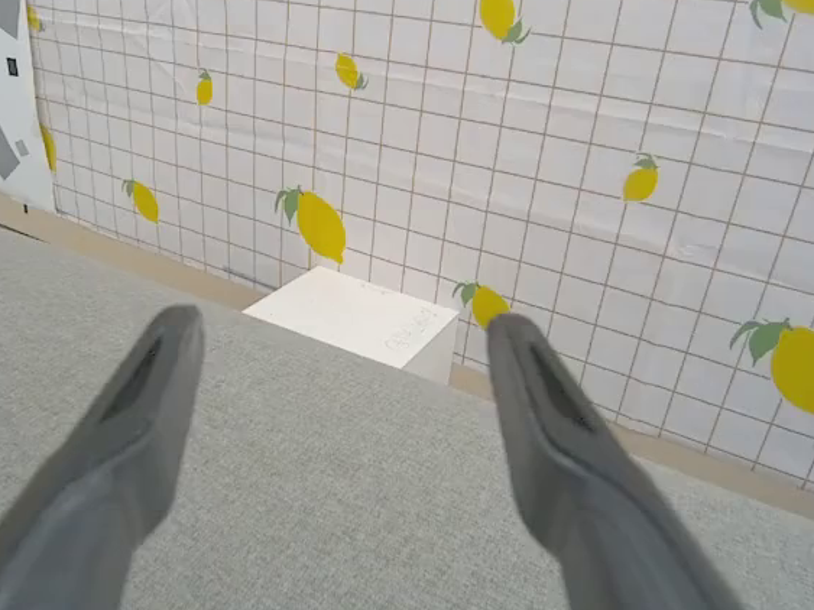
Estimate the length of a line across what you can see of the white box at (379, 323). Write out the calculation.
Physical size ≈ 23.3 cm
Edges: (278, 290), (450, 347)
Size in pixels = √((450 − 278)² + (347 − 290)²) = 181 px
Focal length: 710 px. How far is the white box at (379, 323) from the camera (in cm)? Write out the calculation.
Distance from the camera = focal length × physical size ÷ size in pixels = 710 × 23.3 ÷ 181 = 91.4 cm
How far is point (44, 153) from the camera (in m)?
1.266
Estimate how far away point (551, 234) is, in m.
0.802
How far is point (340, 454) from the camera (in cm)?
31.5
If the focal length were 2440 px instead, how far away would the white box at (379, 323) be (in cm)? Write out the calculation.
Distance from the camera = focal length × physical size ÷ size in pixels = 2440 × 23.3 ÷ 181 = 314.1 cm
